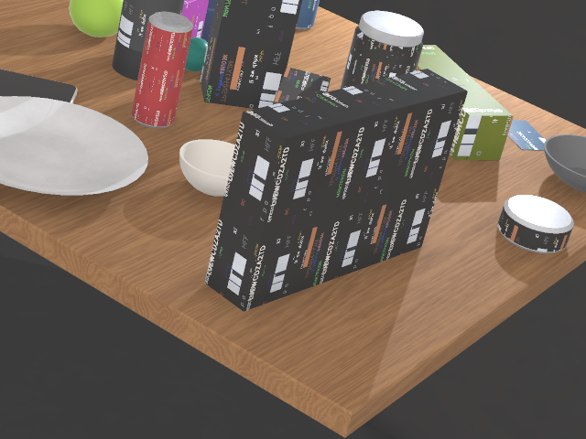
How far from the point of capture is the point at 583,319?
8.040 feet

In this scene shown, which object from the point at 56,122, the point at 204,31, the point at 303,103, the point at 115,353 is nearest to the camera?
the point at 303,103

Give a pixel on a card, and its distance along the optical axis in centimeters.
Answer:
(526,135), 209.8 centimeters

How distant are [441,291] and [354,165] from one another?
0.20 metres

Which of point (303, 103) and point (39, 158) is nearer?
point (303, 103)

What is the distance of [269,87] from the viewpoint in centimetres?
197.3

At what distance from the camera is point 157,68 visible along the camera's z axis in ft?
6.01

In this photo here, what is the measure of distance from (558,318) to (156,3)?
2.993ft

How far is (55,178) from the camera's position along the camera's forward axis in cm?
170.4

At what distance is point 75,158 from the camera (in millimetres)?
1755

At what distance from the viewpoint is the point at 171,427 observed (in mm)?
2623

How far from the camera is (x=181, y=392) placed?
2.72m

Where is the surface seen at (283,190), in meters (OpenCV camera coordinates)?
(-0.009, -0.028, 1.503)

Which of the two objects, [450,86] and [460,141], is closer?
[450,86]

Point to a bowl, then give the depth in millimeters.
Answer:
(207, 165), 1795 millimeters

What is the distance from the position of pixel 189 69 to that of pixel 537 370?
2.796 ft

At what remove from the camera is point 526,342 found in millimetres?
2524

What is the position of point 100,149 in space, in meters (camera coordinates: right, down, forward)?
(-0.221, -0.080, 1.782)

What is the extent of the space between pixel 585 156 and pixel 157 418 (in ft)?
3.13
